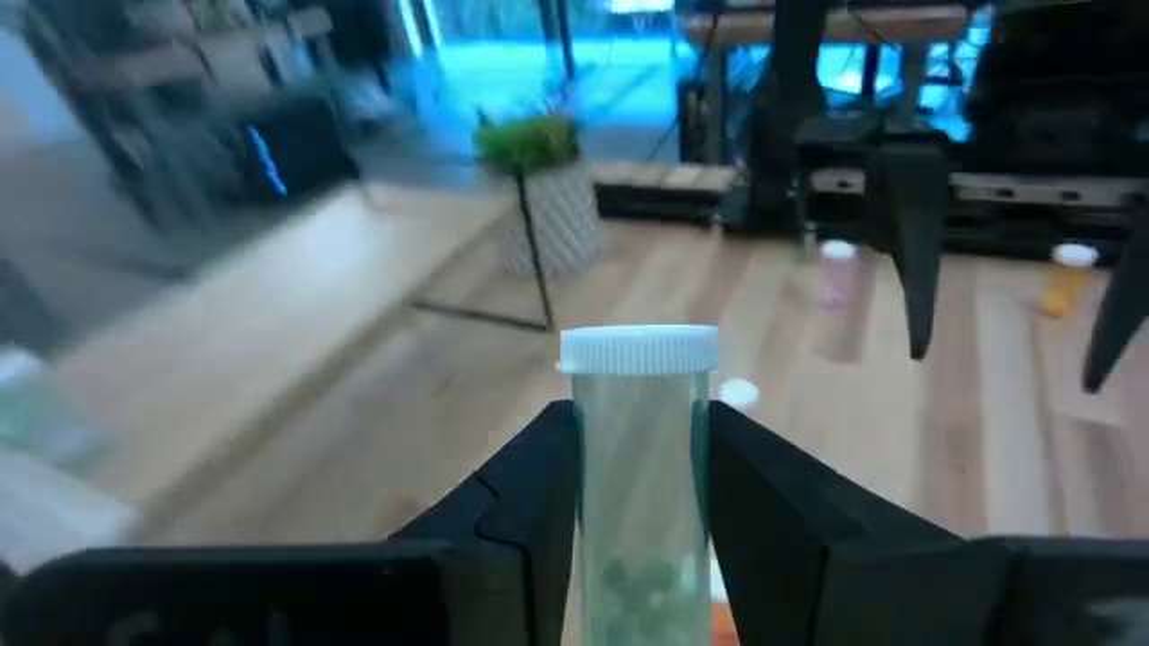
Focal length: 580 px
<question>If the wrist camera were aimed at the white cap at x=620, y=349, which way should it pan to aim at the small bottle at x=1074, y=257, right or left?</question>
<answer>right</answer>
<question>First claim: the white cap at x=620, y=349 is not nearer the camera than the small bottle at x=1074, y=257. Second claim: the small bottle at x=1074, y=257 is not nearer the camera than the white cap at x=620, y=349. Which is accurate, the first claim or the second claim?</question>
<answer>the second claim</answer>
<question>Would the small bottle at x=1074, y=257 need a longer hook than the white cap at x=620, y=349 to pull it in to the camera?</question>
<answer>yes</answer>
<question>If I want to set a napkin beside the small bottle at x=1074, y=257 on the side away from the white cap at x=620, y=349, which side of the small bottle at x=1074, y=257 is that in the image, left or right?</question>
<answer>right</answer>
